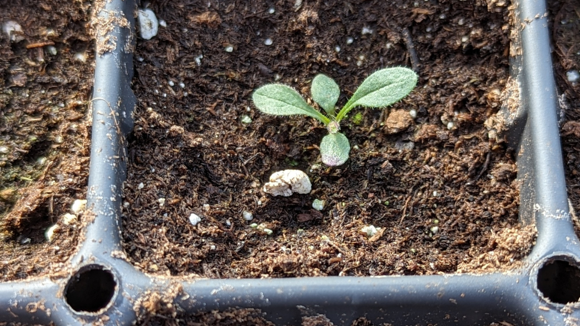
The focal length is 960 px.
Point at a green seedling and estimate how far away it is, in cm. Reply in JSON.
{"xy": [328, 99], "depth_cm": 12.4}
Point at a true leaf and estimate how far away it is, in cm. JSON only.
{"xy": [382, 89], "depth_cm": 12.3}
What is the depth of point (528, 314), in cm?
11.5
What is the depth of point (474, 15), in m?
0.132
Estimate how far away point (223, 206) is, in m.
0.124
